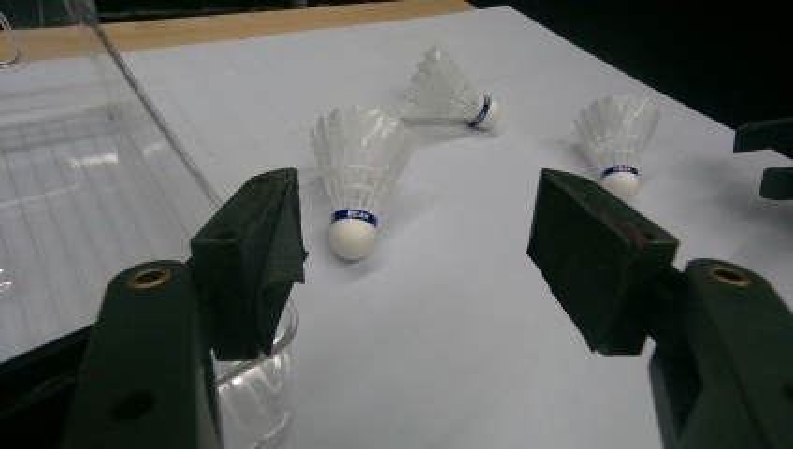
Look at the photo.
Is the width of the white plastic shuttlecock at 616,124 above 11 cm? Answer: No
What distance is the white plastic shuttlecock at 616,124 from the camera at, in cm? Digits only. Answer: 31.1
